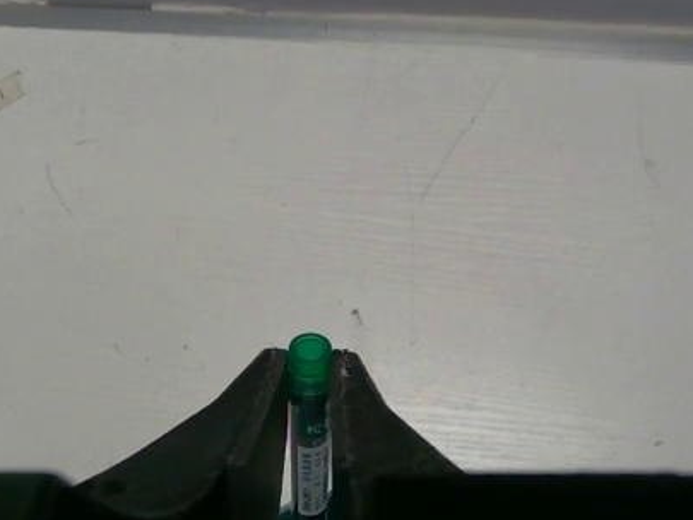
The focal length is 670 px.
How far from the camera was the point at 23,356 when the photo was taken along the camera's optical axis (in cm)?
34.8

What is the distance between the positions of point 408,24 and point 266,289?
0.184 meters

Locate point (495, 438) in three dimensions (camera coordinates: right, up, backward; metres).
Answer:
(0.069, -0.083, -0.310)

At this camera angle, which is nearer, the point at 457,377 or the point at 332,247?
the point at 457,377

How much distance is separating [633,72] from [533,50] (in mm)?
56

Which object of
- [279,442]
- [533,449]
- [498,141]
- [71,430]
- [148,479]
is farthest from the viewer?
[498,141]

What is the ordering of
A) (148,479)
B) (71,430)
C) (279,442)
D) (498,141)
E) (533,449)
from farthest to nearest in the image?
1. (498,141)
2. (71,430)
3. (533,449)
4. (279,442)
5. (148,479)

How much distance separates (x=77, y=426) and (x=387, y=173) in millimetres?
208

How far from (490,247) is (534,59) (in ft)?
0.391

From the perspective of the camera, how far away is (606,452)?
0.303m

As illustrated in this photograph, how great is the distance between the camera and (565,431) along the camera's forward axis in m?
0.309

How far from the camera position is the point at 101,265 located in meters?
0.365

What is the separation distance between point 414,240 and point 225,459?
0.276m

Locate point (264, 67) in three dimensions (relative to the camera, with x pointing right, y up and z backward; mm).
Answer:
(-49, 115, -406)

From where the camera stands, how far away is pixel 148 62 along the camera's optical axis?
1.370 feet

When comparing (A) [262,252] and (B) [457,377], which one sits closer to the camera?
(B) [457,377]

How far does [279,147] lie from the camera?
0.383 m

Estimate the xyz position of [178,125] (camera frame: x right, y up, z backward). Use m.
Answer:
(-0.099, 0.079, -0.397)

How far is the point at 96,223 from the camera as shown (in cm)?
37.6

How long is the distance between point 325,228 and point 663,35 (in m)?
0.220

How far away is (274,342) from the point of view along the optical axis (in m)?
0.339

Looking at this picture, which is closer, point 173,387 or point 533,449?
point 533,449

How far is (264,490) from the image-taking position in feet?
0.346
